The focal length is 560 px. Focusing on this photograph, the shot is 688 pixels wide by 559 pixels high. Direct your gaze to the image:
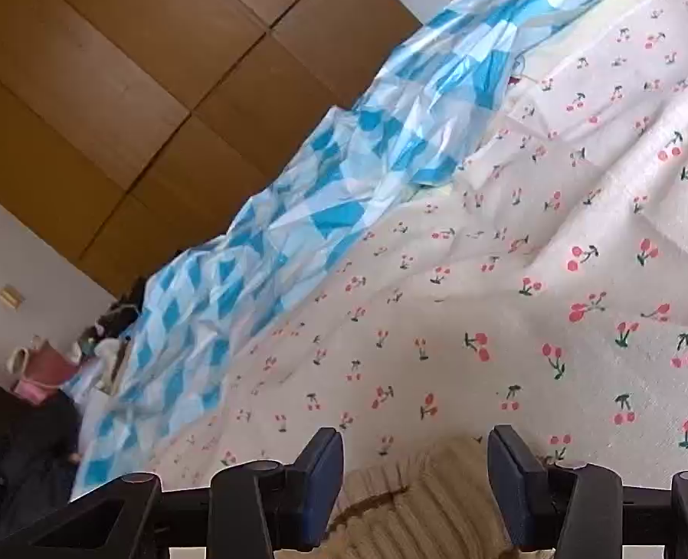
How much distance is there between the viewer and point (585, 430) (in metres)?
0.21

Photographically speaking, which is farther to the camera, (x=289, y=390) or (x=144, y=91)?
(x=144, y=91)

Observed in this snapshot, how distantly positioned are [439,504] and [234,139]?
2017mm

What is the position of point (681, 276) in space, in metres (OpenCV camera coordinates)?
(0.145, -0.002, 0.217)

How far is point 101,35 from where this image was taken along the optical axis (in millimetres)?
1863

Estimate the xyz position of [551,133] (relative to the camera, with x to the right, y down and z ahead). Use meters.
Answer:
(0.144, -0.104, 0.376)

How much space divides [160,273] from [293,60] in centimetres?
118.1

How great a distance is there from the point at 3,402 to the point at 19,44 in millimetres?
1373

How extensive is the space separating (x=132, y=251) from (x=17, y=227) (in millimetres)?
536

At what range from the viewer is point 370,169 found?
2.166 feet

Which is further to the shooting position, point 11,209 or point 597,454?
point 11,209

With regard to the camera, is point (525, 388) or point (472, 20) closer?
point (525, 388)

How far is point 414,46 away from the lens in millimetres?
897

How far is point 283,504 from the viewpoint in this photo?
9.0 cm

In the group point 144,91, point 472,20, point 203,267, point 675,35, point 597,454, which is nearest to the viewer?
point 597,454

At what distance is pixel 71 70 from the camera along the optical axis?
74.90 inches

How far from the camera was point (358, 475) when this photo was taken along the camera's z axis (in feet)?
0.83

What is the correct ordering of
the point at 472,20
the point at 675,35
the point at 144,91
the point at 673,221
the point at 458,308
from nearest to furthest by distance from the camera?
the point at 673,221
the point at 458,308
the point at 675,35
the point at 472,20
the point at 144,91

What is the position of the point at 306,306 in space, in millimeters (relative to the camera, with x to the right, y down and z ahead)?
(-30, 22, 460)

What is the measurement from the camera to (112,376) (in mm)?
1109

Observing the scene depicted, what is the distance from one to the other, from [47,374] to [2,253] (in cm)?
76.6

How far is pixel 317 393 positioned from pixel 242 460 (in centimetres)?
8.4

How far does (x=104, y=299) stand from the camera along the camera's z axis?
228.4cm
